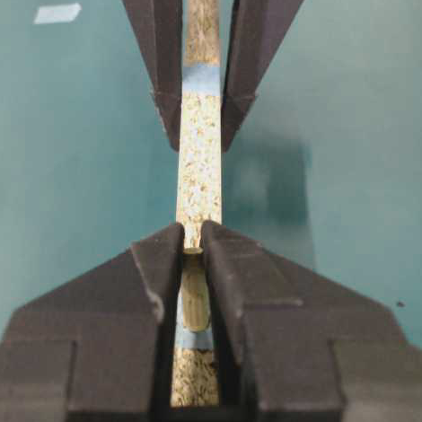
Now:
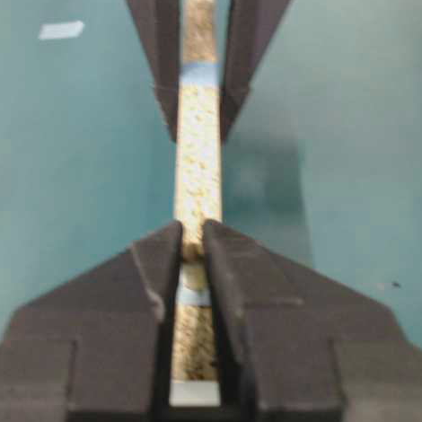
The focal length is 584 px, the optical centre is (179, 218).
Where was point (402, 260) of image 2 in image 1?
hidden
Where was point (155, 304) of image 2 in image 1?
on the gripper
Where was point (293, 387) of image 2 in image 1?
on the gripper
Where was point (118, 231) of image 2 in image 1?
hidden
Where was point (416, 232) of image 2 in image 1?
hidden
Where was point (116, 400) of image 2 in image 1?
on the gripper
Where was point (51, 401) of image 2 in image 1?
on the gripper
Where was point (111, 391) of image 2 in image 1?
on the gripper
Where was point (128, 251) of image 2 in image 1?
on the gripper
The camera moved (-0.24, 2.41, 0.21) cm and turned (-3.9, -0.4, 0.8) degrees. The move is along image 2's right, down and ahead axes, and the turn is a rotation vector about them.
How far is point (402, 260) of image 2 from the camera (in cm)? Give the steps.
Match in image 1: hidden, so can't triangulate
Depth by eye ≈ 20.3 cm
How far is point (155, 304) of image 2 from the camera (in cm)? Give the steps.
Match in image 1: it moves with the camera, so can't triangulate
Depth by eye ≈ 9.7 cm
